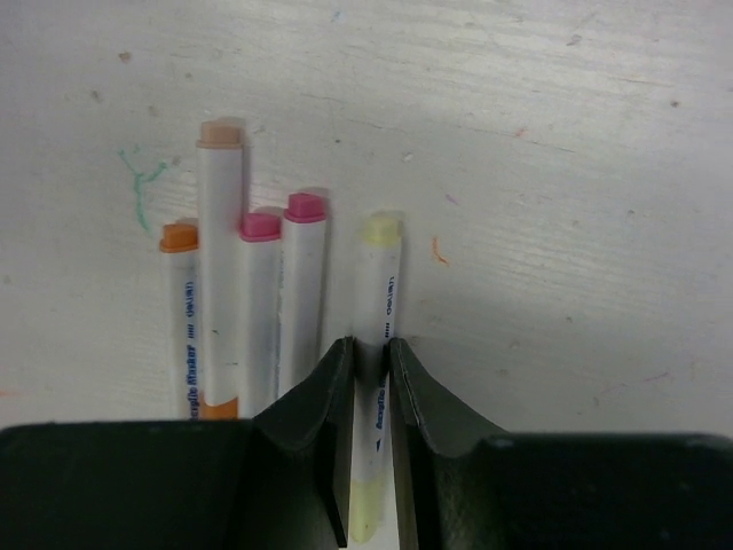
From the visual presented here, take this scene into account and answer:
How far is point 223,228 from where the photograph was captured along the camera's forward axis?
0.140 m

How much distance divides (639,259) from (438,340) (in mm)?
66

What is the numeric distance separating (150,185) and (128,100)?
26 millimetres

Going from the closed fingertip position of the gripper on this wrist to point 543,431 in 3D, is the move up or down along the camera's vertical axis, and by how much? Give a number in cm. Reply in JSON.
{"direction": "down", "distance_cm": 3.5}

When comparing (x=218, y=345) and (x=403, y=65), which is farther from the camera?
(x=218, y=345)

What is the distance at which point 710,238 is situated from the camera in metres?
0.129

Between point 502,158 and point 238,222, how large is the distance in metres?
0.082

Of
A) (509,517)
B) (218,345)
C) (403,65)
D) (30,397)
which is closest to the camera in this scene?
(509,517)

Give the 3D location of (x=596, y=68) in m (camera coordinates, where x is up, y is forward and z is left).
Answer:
(0.057, 0.118, -0.059)

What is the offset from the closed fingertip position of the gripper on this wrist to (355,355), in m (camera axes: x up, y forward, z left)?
(-0.006, -0.001, 0.005)

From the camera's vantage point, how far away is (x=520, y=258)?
0.450 ft

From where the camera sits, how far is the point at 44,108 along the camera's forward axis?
0.139 metres

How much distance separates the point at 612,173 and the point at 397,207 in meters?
0.062

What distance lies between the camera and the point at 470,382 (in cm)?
15.2

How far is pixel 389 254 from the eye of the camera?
0.448ft

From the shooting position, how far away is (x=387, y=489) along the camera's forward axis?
0.170 m

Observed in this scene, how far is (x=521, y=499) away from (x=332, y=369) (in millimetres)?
88

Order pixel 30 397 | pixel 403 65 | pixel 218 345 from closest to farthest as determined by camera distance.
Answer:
pixel 403 65 < pixel 218 345 < pixel 30 397

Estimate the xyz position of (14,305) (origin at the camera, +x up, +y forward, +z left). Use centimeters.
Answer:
(-0.8, 16.4, 13.3)

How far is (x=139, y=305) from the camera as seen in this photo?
0.517 ft

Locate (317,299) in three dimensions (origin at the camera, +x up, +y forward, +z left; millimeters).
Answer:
(-6, 145, 19)

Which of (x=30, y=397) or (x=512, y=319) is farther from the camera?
(x=30, y=397)

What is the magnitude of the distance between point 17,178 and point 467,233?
0.148 m

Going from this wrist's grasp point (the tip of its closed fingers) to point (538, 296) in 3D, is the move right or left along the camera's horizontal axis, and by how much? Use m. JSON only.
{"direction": "right", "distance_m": 0.052}

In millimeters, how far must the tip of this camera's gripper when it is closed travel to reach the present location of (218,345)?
51

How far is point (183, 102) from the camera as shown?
133mm

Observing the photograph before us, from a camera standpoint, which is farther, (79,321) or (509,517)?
(79,321)
